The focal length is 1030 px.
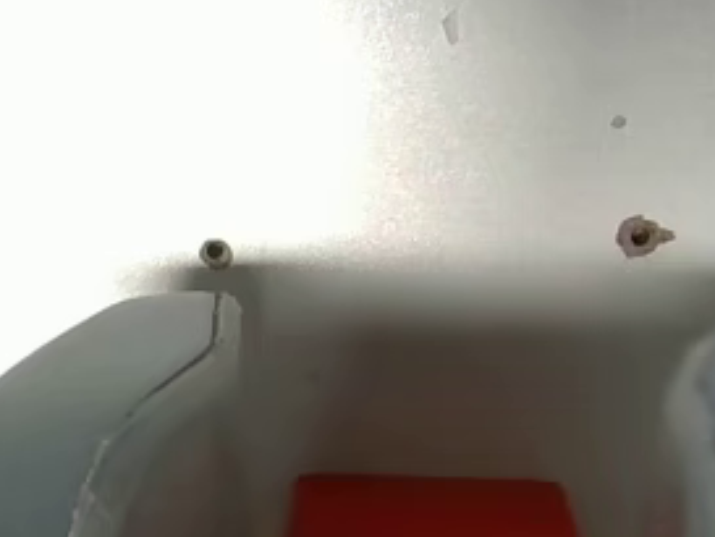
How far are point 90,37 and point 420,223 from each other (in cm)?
5.1

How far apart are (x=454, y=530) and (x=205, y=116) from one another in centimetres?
6.7

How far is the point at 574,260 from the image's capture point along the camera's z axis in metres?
0.145

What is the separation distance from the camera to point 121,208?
14.4 centimetres

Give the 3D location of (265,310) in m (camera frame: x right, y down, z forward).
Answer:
(-0.014, 0.006, 0.149)

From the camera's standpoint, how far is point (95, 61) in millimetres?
138

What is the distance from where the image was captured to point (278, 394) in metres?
0.153

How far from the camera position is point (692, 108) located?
139 mm

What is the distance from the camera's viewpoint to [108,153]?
14.2 centimetres

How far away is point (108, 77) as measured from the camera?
139 millimetres

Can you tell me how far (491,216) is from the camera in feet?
0.471

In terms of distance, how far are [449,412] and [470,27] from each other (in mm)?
54

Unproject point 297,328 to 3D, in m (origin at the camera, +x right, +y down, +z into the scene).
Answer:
(-0.009, 0.009, 0.150)

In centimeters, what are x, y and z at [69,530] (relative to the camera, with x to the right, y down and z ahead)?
(-2.3, 2.1, 7.9)

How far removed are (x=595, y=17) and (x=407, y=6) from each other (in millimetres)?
23

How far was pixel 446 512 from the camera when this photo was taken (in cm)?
14.8

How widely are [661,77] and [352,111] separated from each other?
3.9 cm

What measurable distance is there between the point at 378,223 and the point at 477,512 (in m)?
0.044
